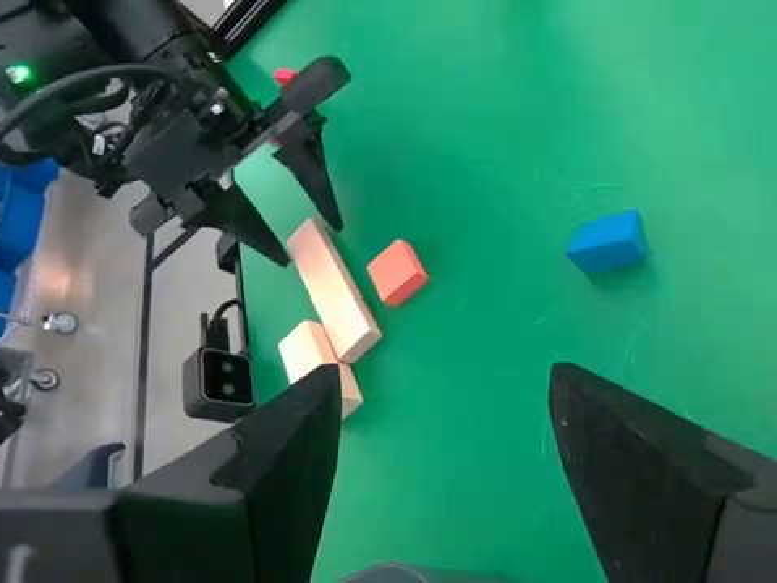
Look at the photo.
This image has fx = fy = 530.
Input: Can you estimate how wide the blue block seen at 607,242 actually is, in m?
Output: About 0.033 m.
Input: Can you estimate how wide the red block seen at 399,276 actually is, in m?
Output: About 0.032 m.
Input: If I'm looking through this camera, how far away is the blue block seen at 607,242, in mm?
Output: About 240 mm.
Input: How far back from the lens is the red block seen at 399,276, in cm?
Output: About 32.8 cm.
